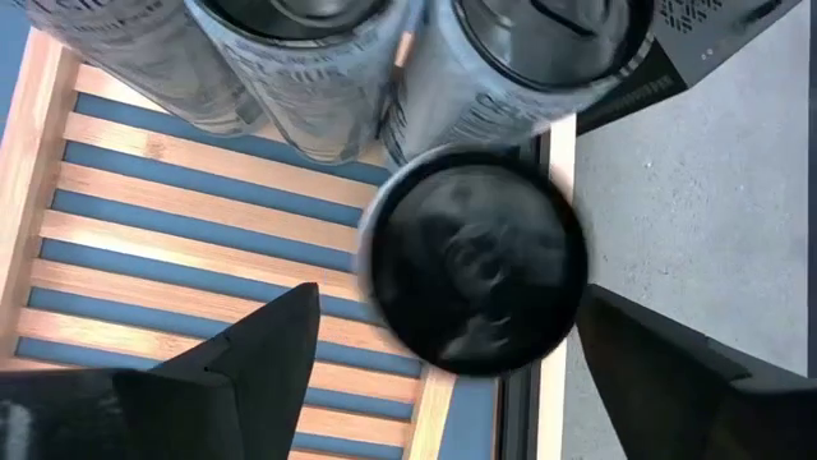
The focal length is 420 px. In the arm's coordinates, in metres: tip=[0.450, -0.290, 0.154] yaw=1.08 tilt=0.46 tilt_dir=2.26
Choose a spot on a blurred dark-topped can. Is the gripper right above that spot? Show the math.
Blurred dark-topped can: pixel (472, 261)
Going straight down, the gripper lands at: (451, 303)
Error right in the picture ~ 0.000 m
Error up in the picture ~ 0.010 m
Picture right, in the arm's axes = (cos(yaw), sin(yaw)) = (cos(1.08), sin(1.08)) = (0.471, 0.882)
Picture up, in the arm's axes = (-sin(yaw), cos(yaw)) = (-0.882, 0.471)
Move = error right * picture right + error up * picture up = 0.000 * (0.471, 0.882) + 0.010 * (-0.882, 0.471) = (-0.009, 0.005) m
Goal = tip + move = (0.450, -0.290) + (-0.009, 0.005) = (0.441, -0.285) m
Distance to move = sqrt((-0.009)**2 + 0.005**2) = 0.010 m
Lined up (within 0.02 m)? 0.010 < 0.02, so yes
